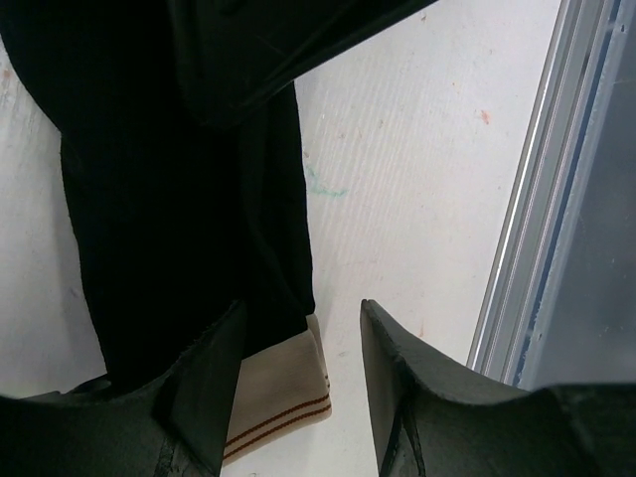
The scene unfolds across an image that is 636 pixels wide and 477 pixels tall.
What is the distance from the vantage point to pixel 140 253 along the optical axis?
123 millimetres

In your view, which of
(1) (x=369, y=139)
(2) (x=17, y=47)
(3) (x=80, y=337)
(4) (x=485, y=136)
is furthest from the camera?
(4) (x=485, y=136)

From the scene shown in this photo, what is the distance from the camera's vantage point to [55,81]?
10.5 centimetres

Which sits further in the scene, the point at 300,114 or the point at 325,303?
the point at 325,303

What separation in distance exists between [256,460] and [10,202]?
0.462ft

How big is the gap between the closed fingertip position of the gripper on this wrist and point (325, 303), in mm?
35

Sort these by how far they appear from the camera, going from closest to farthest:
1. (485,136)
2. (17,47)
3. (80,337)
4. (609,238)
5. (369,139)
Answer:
1. (17,47)
2. (80,337)
3. (369,139)
4. (485,136)
5. (609,238)

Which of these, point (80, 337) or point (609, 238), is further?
point (609, 238)

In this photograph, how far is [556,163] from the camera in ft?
0.91

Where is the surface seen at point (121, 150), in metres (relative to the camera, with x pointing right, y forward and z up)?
(-0.060, 0.114, 0.027)

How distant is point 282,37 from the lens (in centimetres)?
8.4

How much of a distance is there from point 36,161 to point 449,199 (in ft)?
0.62

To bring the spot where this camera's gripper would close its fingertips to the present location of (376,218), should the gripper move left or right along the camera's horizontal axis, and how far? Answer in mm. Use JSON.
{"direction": "right", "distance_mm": 34}

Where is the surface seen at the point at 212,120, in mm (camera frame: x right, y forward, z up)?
(-30, 102, 32)

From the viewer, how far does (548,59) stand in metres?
0.26

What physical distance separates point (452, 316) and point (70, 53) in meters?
0.23

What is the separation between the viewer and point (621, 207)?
1.165 ft

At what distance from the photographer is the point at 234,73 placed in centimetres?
9.1

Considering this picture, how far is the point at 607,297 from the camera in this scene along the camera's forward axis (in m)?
0.37

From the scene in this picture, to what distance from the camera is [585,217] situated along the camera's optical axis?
31.5 cm

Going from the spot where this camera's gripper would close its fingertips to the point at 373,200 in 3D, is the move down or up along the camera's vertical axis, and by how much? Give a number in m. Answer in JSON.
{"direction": "up", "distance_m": 0.044}

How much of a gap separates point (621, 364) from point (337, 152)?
456 millimetres

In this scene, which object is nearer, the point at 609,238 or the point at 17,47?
the point at 17,47

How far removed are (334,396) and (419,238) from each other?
0.09 metres

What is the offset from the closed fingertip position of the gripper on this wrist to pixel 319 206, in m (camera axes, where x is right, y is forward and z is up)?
(0.006, 0.022, 0.040)

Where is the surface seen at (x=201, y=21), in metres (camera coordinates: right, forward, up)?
(-0.026, 0.079, 0.046)
